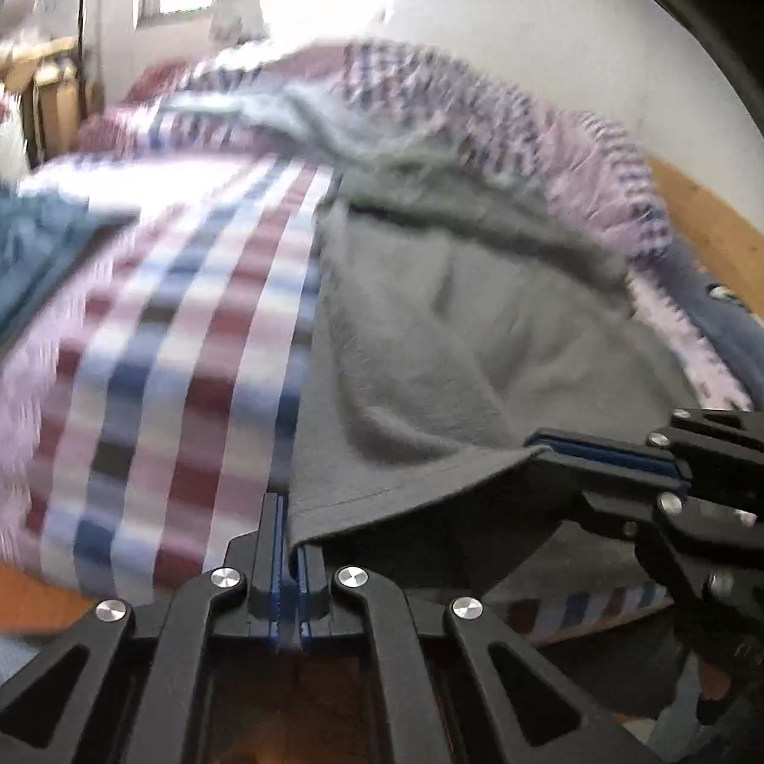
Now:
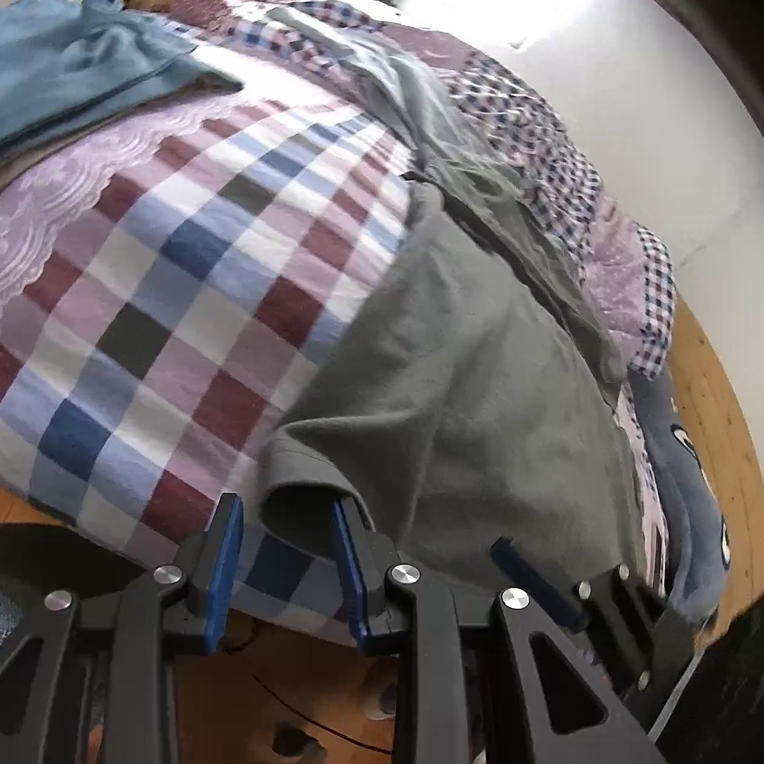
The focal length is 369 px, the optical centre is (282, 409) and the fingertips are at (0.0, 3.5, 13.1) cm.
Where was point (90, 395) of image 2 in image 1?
[97, 504]
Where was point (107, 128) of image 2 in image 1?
[45, 306]
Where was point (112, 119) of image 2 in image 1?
[47, 297]
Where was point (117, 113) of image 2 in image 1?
[48, 291]
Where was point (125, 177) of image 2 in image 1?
[68, 344]
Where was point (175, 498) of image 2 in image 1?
[171, 561]
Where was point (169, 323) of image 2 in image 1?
[132, 435]
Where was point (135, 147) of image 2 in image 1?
[69, 314]
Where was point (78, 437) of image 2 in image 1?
[96, 537]
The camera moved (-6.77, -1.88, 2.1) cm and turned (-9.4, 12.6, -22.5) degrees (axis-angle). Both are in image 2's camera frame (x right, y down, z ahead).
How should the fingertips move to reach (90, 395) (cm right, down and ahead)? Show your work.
Same point in image 1: (97, 504)
Lens distortion: too large to triangulate
Depth ≈ 13.1 cm
Right of the camera ≈ -7.6 cm
Down from the camera ≈ -0.6 cm
Offset = (right, down, depth) − fingertips = (-7.6, -0.6, 13.1) − (0.0, 3.5, 13.1) = (-7.6, -4.1, 0.0) cm
Between the fingers? no
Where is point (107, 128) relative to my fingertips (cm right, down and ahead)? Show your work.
Same point in image 1: (45, 306)
Lens distortion: significant, but it mostly cancels in the depth
Without the rotation = (45, 306) rotated by (9.4, -12.6, 22.5) degrees = (-27, 82)
Disparity in x = -27 − 107 = -134 px
Pixels from centre = -27 − 282 = -309 px
Depth = (focal length × move right − pixels from centre × move ahead) ÷ disparity = (369 × (-6.77) − (-309) × 2.1) ÷ (-134) = (-2498.13 − (-648.9)) ÷ (-134) = -1849.23 ÷ (-134) = 13.8 cm
Right of the camera ≈ -9.5 cm
Down from the camera ≈ -15.1 cm
Offset = (right, down, depth) − fingertips = (-9.5, -15.1, 13.8) − (0.0, 3.5, 13.1) = (-9.5, -18.6, 0.7) cm
Between the fingers? no
